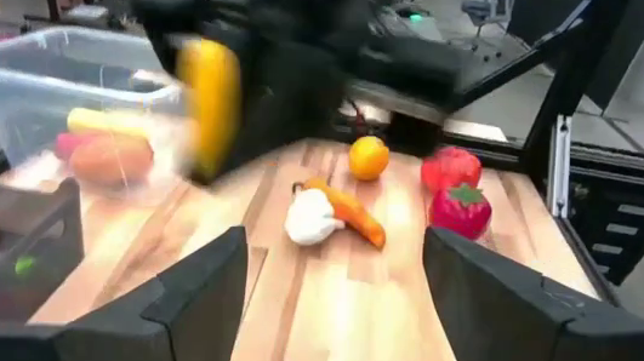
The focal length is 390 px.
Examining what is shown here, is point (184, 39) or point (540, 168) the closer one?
point (184, 39)

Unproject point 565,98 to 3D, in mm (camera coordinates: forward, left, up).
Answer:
(587, -356, 120)

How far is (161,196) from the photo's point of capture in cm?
47.4

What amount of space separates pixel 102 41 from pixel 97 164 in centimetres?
20.2

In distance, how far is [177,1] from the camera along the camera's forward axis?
0.681 ft

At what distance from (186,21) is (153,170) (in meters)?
0.259

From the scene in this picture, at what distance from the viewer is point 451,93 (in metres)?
0.170

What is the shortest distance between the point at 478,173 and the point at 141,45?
49.2 centimetres

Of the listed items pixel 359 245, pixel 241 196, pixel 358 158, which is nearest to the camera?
pixel 359 245

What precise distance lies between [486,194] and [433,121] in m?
0.446

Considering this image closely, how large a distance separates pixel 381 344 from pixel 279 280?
114 millimetres

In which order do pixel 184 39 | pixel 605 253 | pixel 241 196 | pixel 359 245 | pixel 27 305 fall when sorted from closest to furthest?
1. pixel 184 39
2. pixel 27 305
3. pixel 359 245
4. pixel 241 196
5. pixel 605 253

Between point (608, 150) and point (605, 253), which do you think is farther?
point (608, 150)

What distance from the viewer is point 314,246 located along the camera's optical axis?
44.4 centimetres

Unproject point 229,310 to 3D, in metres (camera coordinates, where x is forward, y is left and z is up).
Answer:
(0.087, 0.021, -0.029)

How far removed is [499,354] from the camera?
75mm

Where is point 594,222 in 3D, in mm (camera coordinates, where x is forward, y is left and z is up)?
(669, -450, -69)

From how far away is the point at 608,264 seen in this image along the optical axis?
702 mm

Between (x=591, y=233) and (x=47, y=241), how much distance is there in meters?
0.774

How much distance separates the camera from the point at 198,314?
0.069m

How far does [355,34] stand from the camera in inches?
7.69

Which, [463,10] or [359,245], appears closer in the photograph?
[359,245]

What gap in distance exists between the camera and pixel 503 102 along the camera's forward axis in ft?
11.012
